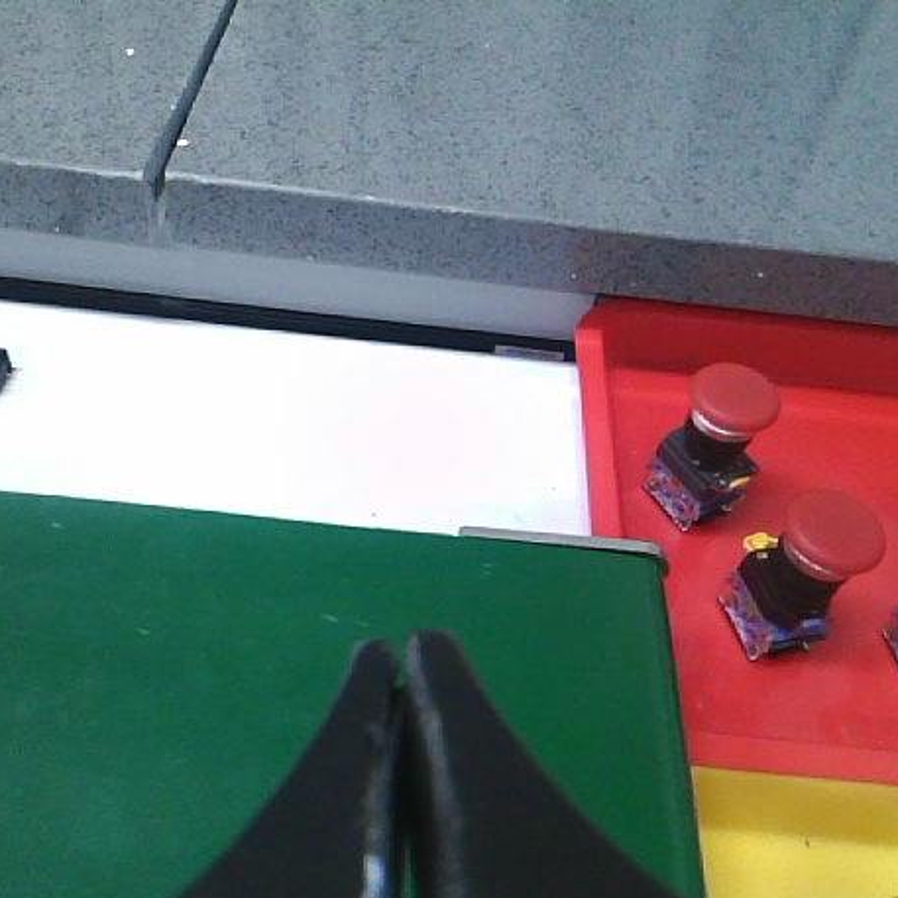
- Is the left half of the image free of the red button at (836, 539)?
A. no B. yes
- B
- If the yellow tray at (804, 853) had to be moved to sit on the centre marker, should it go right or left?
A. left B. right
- A
